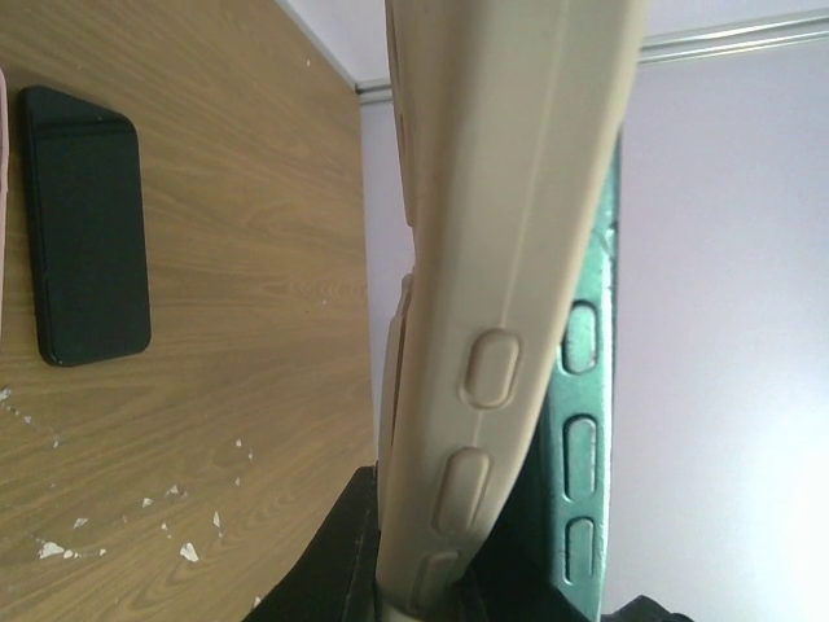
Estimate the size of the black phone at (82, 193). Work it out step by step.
True size ~ 14.5 cm
Endpoints: (76, 98), (95, 360)
Size in the image = sqrt((95 - 76)**2 + (360 - 98)**2) = 263 px
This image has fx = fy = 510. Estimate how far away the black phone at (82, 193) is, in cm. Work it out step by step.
Distance from the camera = focal length * true size / size in the image = 510 * 14.5 / 263 = 28.1 cm
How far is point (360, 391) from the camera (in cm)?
71.7
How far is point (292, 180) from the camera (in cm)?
53.9
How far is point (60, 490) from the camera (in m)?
0.268
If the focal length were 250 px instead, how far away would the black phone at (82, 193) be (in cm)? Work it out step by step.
Distance from the camera = focal length * true size / size in the image = 250 * 14.5 / 263 = 13.8 cm
